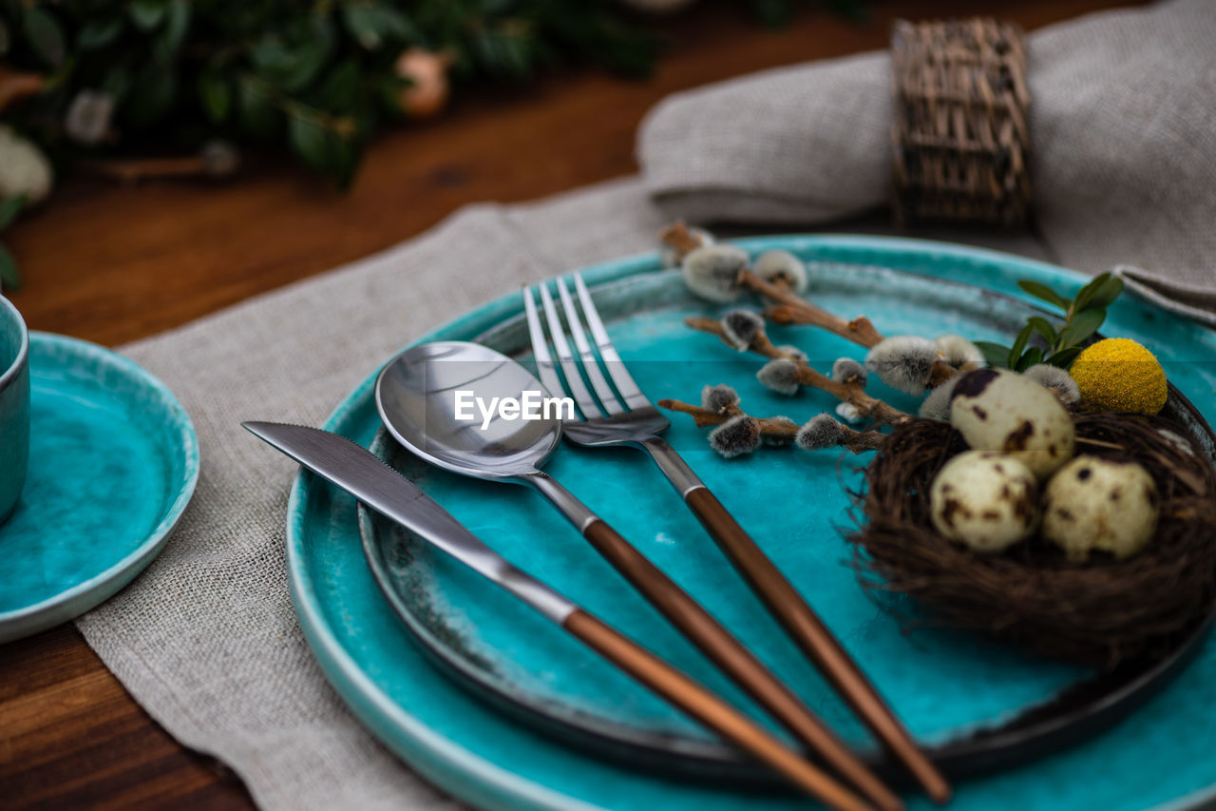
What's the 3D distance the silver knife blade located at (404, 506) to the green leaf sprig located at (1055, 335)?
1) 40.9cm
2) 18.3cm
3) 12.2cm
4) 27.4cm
2)
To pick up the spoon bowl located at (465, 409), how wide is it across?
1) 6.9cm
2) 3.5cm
2)
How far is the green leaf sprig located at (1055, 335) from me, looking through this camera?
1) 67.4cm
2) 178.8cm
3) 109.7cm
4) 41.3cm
4)
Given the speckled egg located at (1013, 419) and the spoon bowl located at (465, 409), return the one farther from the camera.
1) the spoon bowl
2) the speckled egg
1)
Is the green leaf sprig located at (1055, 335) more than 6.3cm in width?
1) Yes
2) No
2)
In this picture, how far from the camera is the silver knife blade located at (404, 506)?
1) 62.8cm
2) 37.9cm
2)
